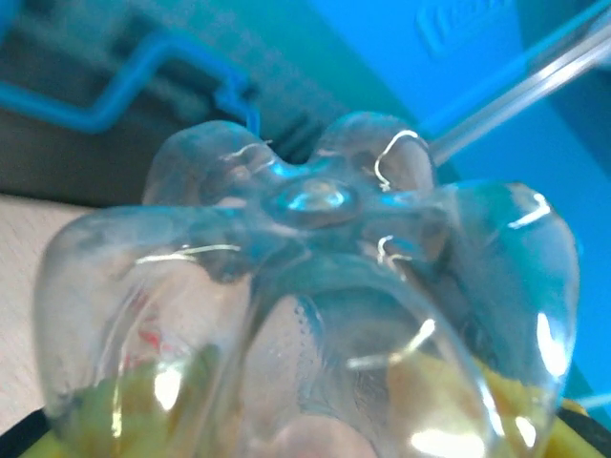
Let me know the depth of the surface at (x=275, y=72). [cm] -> 44.5 cm.
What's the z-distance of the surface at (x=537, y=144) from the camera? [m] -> 0.652 m.
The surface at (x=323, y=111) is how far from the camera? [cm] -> 54.3 cm.
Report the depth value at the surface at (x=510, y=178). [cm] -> 67.3 cm.
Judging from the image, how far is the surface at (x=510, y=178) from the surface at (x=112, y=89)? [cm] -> 64.5 cm.
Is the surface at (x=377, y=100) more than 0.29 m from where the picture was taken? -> Yes.
